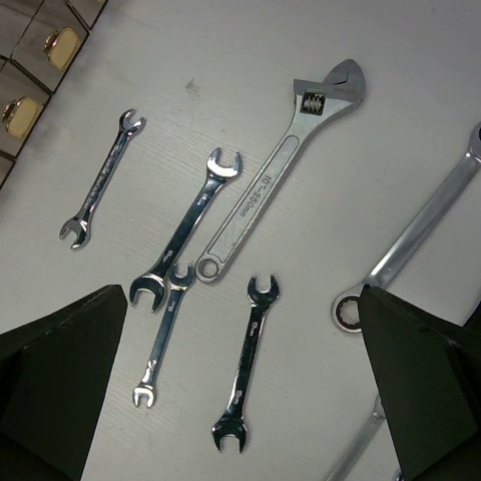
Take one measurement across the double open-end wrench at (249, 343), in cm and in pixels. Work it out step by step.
True span ≈ 12.8 cm
Opposite edges: (229, 436), (261, 291)
Apparent span = √((261 - 229)² + (436 - 291)²) = 148 px
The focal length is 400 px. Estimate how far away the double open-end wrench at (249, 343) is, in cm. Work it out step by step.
Depth = focal length × true span / apparent span = 400 × 12.8 / 148 = 34.6 cm
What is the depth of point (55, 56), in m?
0.374
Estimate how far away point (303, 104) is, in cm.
36.3
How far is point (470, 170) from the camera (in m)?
0.342
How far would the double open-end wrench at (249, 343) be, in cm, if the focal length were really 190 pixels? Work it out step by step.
Depth = focal length × true span / apparent span = 190 × 12.8 / 148 = 16.4 cm
